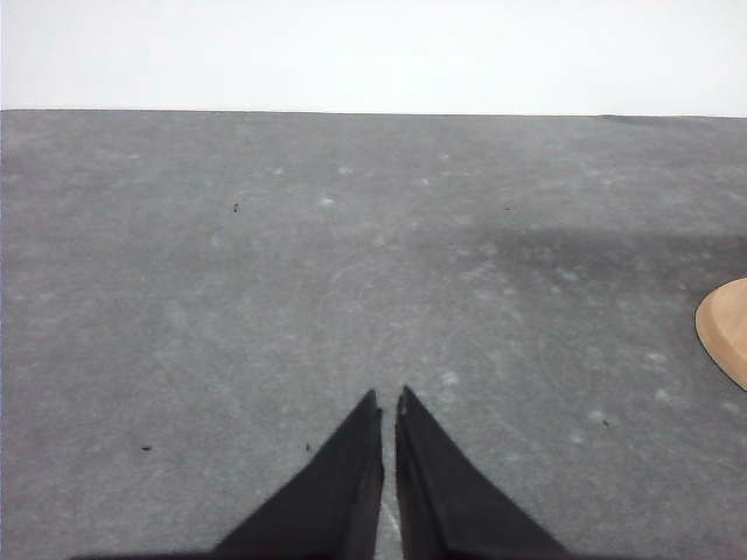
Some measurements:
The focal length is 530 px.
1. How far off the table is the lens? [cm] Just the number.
20.6
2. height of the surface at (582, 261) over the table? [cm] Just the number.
0.0
